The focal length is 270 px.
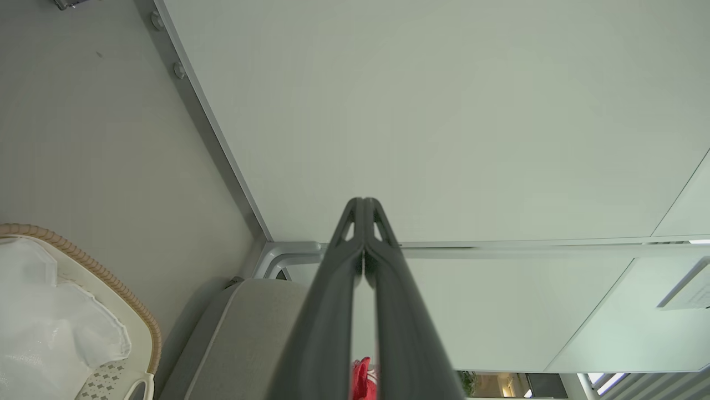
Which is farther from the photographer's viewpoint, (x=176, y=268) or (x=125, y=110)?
(x=176, y=268)

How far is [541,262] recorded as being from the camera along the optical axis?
0.78m

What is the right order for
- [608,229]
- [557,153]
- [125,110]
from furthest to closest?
[608,229] → [557,153] → [125,110]

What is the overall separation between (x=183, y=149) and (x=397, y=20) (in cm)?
54.2

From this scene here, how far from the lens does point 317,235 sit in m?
0.85

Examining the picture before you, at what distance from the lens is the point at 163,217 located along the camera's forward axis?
568mm

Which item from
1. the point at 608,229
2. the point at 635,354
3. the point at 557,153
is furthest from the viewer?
the point at 635,354

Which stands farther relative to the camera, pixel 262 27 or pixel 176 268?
pixel 176 268

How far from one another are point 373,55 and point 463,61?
16.8 centimetres

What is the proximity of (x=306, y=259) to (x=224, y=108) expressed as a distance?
523mm

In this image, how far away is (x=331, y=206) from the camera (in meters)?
0.76

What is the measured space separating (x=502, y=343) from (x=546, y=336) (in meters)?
0.17

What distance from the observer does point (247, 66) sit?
1.809 ft

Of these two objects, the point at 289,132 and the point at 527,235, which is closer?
the point at 289,132

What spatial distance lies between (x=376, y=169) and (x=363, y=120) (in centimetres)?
12.8

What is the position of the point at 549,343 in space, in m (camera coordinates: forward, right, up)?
(1.063, 0.788, -0.621)

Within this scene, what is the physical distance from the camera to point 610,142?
546 millimetres

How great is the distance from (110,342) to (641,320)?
1.50 m

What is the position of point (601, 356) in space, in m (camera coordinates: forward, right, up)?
(1.087, 1.046, -0.707)

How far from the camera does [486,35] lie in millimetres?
464

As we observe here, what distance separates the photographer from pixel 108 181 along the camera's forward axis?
0.46 m

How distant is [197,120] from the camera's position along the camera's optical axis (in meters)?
0.68

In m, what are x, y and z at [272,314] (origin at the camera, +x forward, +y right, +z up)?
(0.592, -0.182, -0.273)
